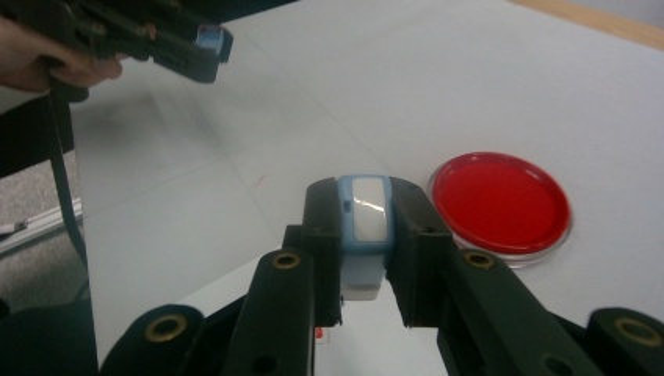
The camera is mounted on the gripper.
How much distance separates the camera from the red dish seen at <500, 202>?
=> Somewhere near 20 cm.
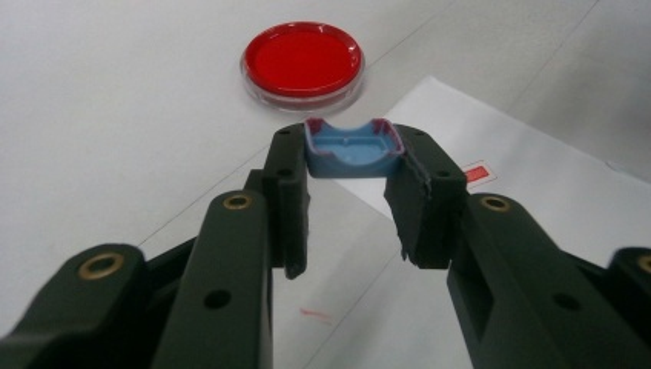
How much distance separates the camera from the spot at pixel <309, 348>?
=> Somewhere near 13 cm.
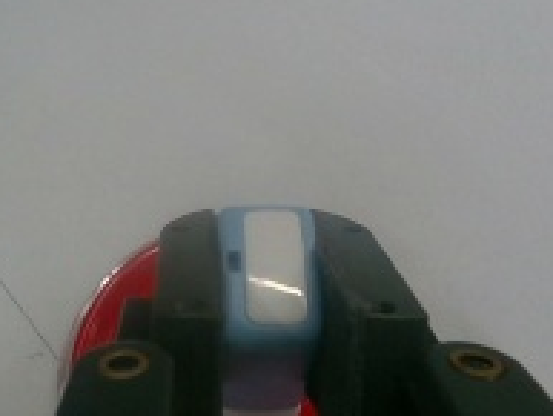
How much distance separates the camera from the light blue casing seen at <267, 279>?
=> Somewhere near 9 cm.
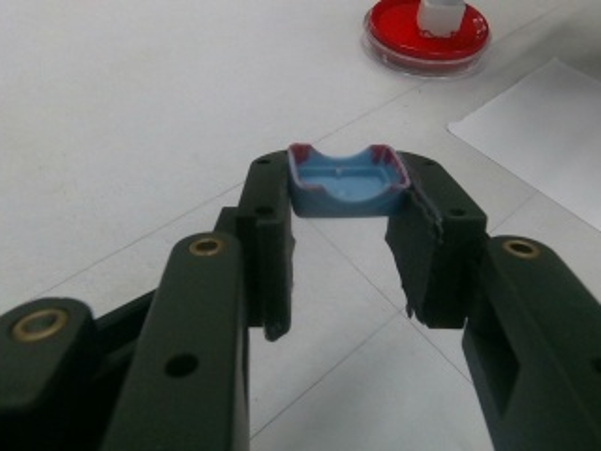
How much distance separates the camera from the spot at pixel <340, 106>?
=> Somewhere near 23 cm.
